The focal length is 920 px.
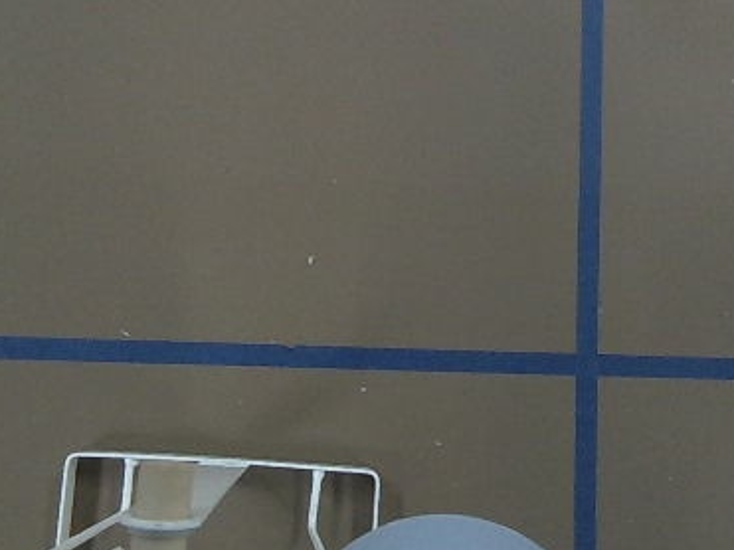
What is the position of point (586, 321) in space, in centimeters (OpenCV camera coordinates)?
(10.0, 2.1, 41.5)

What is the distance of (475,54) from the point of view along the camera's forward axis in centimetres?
42.9

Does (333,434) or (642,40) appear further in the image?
(642,40)

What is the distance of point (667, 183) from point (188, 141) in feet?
0.723

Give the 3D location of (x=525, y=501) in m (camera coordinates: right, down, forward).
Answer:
(0.071, 0.101, 0.404)

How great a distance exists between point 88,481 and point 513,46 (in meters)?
0.274

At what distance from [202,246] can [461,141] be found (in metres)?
0.127

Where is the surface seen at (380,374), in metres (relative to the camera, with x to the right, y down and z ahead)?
(0.006, 0.045, 0.410)

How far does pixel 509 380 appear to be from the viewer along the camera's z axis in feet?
1.348

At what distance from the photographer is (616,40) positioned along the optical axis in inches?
17.00

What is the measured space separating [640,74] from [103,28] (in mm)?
247

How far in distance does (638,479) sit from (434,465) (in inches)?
3.65

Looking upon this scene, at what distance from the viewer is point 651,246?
0.420m

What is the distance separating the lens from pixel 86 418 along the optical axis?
404 mm

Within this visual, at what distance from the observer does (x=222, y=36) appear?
427 millimetres

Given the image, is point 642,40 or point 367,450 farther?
point 642,40

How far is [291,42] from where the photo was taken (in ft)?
1.402

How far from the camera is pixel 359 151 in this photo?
422 millimetres

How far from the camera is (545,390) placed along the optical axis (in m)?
0.411

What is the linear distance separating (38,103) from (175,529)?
26.1 cm
